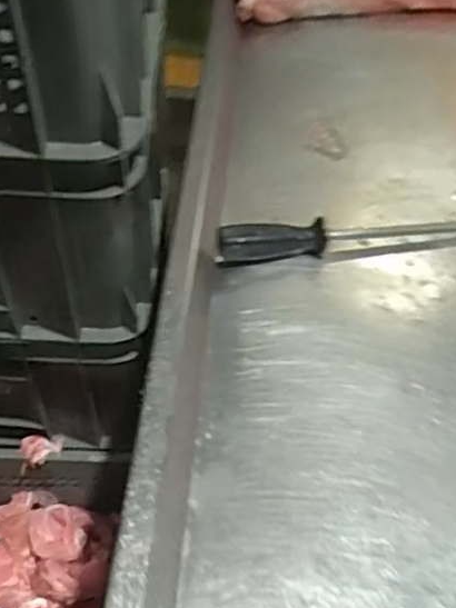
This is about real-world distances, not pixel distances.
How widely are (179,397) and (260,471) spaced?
10.0cm

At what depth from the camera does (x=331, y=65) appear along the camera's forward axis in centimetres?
107.0

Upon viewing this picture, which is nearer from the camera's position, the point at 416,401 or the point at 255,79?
the point at 416,401

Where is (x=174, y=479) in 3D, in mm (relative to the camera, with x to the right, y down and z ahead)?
(-45, 147, 589)

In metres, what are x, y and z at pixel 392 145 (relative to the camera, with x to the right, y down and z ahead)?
(0.212, -0.204, 0.947)

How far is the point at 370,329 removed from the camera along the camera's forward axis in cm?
73.4

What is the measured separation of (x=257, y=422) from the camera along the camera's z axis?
25.67 inches

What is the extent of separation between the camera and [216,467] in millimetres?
616

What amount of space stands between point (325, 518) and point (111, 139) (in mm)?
368

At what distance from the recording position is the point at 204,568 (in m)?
0.553

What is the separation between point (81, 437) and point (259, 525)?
0.443 m

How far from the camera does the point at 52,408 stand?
932 mm

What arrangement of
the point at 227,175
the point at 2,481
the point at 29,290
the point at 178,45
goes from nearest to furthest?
1. the point at 29,290
2. the point at 227,175
3. the point at 2,481
4. the point at 178,45

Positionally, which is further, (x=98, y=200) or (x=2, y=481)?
(x=2, y=481)

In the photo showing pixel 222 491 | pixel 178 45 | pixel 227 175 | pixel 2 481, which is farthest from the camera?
pixel 178 45

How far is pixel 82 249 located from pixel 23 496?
49.4 centimetres

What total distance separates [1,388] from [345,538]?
519 millimetres

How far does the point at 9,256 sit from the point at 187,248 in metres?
0.184

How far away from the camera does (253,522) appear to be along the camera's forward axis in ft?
1.917

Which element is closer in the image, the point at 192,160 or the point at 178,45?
the point at 192,160

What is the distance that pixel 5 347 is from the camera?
0.803m

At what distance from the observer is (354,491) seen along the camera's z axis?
610mm

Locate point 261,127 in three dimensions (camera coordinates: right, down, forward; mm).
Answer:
(43, -222, 931)
